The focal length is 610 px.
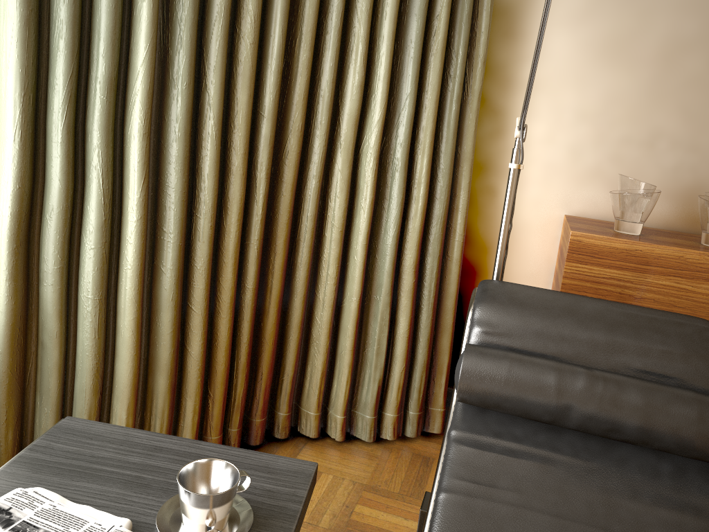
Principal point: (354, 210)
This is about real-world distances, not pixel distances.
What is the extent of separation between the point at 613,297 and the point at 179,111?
1.43m

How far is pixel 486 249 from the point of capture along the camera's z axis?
2.47 m

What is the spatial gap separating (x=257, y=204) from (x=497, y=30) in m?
1.18

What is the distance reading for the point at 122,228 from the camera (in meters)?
1.68

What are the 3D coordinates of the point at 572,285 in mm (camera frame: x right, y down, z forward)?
(700, 241, 1967)

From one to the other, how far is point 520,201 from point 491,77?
50 cm

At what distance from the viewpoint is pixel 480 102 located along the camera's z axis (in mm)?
2195

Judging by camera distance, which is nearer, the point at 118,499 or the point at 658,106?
the point at 118,499

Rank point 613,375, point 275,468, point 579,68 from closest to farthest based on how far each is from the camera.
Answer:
point 275,468 → point 613,375 → point 579,68

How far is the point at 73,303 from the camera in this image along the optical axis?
1.72 metres

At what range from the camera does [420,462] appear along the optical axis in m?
2.16

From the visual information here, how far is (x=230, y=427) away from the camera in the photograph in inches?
79.2

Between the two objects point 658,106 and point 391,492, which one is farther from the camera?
point 658,106

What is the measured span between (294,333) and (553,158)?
118 centimetres

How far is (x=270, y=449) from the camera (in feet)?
6.98

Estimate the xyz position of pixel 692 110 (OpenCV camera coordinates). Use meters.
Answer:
(1.22, -0.36, 2.20)

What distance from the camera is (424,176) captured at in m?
2.13

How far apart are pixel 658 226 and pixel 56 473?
2092 mm

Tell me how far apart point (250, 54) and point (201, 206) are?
461 millimetres

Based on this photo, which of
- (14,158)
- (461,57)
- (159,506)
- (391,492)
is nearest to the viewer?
(159,506)

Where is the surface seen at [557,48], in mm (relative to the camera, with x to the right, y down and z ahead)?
(766, -611, 2305)

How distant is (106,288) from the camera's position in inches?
66.5

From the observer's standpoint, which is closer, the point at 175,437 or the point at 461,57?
the point at 175,437
